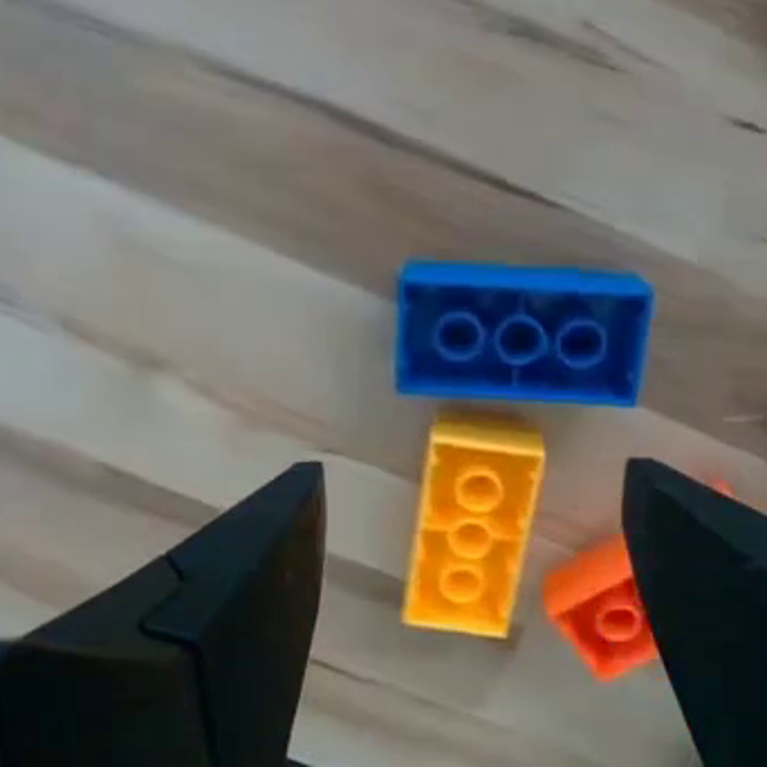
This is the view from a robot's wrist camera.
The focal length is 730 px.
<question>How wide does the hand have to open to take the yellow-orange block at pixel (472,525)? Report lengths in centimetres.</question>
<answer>The yellow-orange block at pixel (472,525) has a width of 3.3 centimetres.</answer>
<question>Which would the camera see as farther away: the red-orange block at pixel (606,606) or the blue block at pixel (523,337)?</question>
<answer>For the red-orange block at pixel (606,606) versus the blue block at pixel (523,337), the deeper object is the red-orange block.</answer>
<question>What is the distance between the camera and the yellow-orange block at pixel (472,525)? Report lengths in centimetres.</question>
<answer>Measured from the camera, the yellow-orange block at pixel (472,525) is 21.1 centimetres away.</answer>
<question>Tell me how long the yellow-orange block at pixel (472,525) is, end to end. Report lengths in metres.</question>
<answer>The real-world length of the yellow-orange block at pixel (472,525) comes to approximately 0.067 metres.</answer>
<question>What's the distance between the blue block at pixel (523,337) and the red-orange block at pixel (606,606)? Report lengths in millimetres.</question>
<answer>The distance separating the blue block at pixel (523,337) and the red-orange block at pixel (606,606) is roughly 92 millimetres.</answer>
